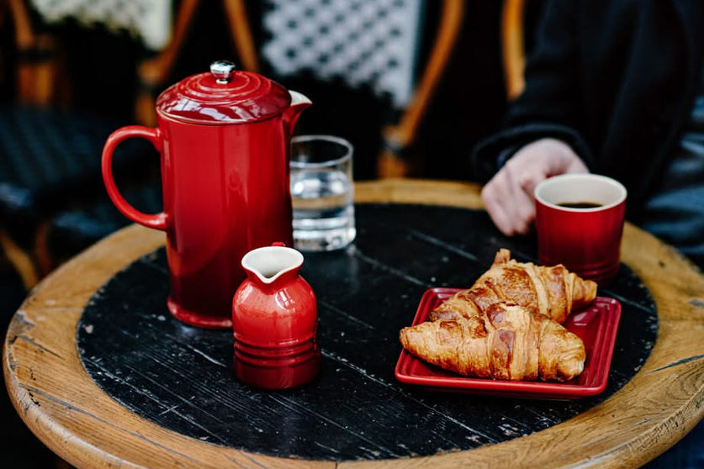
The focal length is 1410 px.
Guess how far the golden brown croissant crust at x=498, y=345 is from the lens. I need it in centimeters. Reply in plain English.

About 105 centimeters.

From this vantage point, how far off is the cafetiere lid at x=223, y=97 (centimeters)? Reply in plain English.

Approximately 108 centimeters.

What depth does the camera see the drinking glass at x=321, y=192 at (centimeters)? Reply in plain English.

Around 129 centimeters.

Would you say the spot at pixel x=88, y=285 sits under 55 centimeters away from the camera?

No

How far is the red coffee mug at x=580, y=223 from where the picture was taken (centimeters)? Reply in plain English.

About 120 centimeters from the camera.

